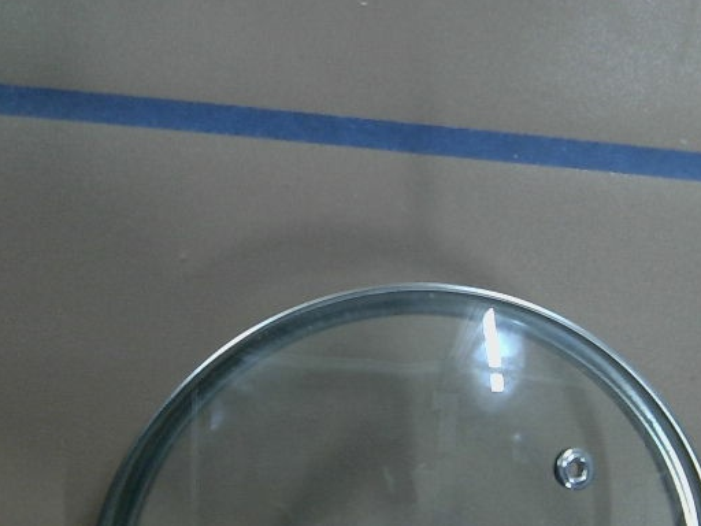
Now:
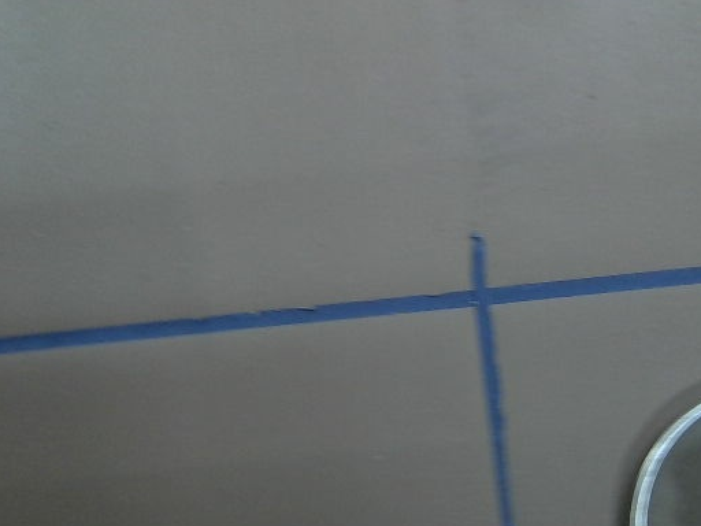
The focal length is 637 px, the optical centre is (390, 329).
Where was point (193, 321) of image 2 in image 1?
out of view
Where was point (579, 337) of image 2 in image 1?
[59, 192]
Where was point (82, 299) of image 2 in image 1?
out of view
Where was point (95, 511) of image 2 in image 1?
out of view
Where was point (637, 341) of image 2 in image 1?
[163, 219]
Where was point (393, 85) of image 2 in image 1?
out of view
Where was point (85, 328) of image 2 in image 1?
out of view
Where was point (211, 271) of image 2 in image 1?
out of view
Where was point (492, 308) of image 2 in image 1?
out of view
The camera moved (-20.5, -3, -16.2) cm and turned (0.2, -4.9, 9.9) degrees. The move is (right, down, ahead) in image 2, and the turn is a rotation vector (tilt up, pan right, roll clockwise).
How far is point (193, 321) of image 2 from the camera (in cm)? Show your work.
In image 1: out of view, so can't triangulate
Depth by eye ≈ 37.5 cm
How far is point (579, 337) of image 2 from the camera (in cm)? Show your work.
In image 1: (59, 192)
Lens distortion: small
Without the rotation = (59, 192) rotated by (-0.2, 4.9, -9.9) degrees = (108, 252)
Shift in x = 108 − 579 = -471 px
Pixels from centre = 108 − 390 = -282 px
Depth = (focal length × move right − pixels from centre × move ahead) ÷ shift = (637 × (-20.5) − (-282) × (-16.2)) ÷ (-471) = (-13058.5 − 4568.4) ÷ (-471) = -17626.9 ÷ (-471) = 37.4 cm
